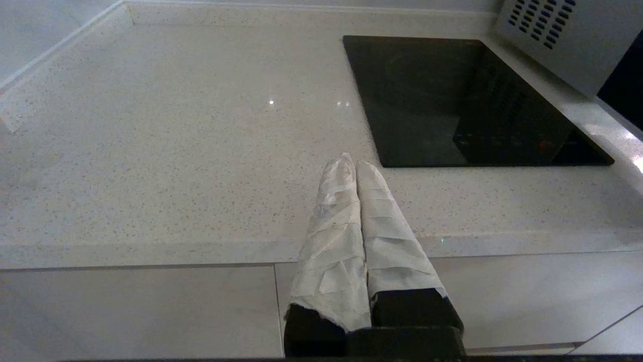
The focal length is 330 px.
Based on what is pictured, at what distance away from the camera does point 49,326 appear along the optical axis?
344mm

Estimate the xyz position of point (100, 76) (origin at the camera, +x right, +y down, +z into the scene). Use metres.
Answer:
(-0.348, -0.171, 0.507)

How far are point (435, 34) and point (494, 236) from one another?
54.9cm

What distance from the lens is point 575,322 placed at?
0.438m

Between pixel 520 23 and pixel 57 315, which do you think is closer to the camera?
pixel 57 315

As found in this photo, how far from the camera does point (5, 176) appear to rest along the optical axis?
1.114 ft

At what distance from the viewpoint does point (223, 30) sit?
679 millimetres

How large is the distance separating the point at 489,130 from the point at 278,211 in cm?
31.5

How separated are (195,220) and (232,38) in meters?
0.472

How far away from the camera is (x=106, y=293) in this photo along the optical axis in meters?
0.318

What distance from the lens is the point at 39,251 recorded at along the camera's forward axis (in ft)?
0.931

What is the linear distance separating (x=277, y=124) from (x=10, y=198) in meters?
0.287

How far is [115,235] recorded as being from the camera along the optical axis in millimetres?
291

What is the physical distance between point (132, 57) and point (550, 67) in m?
0.736

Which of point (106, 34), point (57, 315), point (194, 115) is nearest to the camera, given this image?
point (57, 315)

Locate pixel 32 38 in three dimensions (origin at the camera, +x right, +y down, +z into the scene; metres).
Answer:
(-0.402, -0.204, 0.450)

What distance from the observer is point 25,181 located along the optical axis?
336 millimetres

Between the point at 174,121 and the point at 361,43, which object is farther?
the point at 361,43

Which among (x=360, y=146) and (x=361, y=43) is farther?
(x=361, y=43)

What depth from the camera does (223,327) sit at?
1.203 ft

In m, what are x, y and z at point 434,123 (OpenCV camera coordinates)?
(0.155, -0.086, 0.450)

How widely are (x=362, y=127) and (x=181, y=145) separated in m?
0.231

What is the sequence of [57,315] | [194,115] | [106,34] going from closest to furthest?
1. [57,315]
2. [194,115]
3. [106,34]
